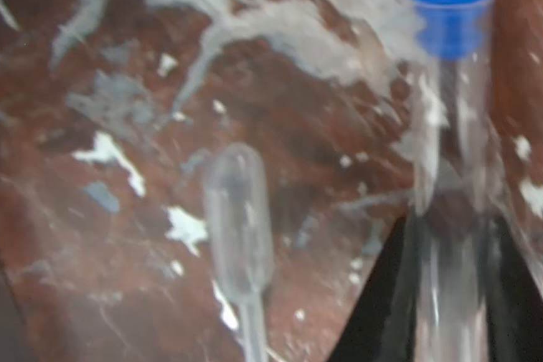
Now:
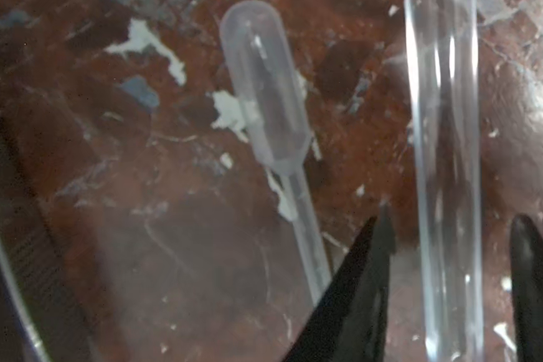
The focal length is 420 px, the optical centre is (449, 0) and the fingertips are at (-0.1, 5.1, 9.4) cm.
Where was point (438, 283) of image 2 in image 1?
out of view
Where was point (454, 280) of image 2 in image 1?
out of view
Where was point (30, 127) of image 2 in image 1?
[3, 210]
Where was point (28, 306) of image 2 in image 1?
out of view
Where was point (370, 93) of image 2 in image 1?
[317, 231]
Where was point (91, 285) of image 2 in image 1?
[50, 350]
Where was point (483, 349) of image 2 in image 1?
out of view
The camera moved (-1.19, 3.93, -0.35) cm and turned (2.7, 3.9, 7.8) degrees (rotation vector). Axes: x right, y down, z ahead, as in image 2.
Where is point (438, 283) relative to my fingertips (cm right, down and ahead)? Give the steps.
Same point in image 1: out of view, so can't triangulate
Depth by eye: about 10.6 cm
Right of the camera: about -0.3 cm
Down from the camera: about 6.7 cm
From the fingertips = (right, down, depth) - fingertips = (-0.3, 6.7, 10.6) - (-0.1, 5.1, 9.4) = (-0.2, 1.6, 1.2) cm
Would closing now pinch that exact spot? no
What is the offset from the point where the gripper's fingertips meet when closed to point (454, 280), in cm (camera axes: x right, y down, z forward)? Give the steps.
Same point in image 1: out of view, so can't triangulate
Depth by eye: about 10.6 cm
Right of the camera: about 0.1 cm
Down from the camera: about 6.6 cm
From the fingertips = (right, down, depth) - fingertips = (0.1, 6.6, 10.6) - (-0.1, 5.1, 9.4) = (0.2, 1.5, 1.2) cm
Would closing now pinch that exact spot? no
